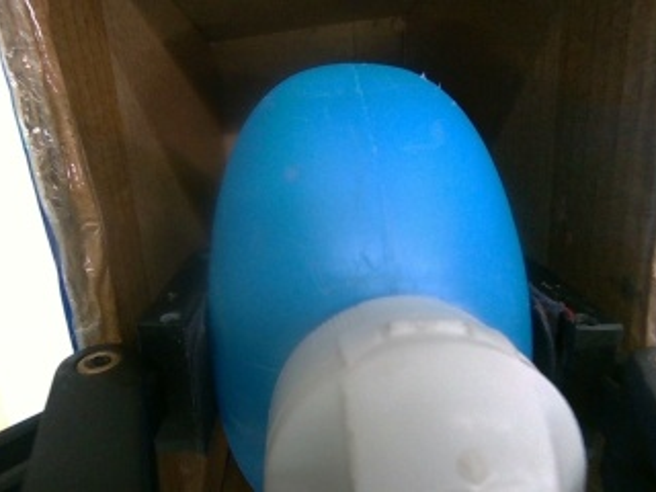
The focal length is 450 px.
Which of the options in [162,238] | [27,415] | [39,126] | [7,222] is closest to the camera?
[39,126]

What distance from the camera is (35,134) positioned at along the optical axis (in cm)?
6.1

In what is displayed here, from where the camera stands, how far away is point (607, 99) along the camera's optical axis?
8.1cm

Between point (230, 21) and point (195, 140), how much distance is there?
0.232ft

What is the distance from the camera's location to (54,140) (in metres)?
0.063

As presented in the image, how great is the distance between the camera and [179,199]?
0.101 m

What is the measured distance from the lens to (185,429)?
75 mm

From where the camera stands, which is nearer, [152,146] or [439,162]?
[439,162]

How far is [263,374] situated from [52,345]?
0.229 meters

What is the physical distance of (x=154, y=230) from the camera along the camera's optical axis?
0.270 feet

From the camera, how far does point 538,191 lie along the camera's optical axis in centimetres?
10.4

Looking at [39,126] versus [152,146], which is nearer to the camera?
[39,126]

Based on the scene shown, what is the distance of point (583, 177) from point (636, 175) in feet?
0.045

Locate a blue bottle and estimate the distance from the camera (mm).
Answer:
(365, 224), 71 mm

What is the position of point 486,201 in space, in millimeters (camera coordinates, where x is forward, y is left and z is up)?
(78, -28, 8)

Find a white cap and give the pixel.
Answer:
[423,408]

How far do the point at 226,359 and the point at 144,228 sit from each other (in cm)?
3.5

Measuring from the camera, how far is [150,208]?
0.098m

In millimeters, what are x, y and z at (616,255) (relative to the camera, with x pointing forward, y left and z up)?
(83, -53, -2)
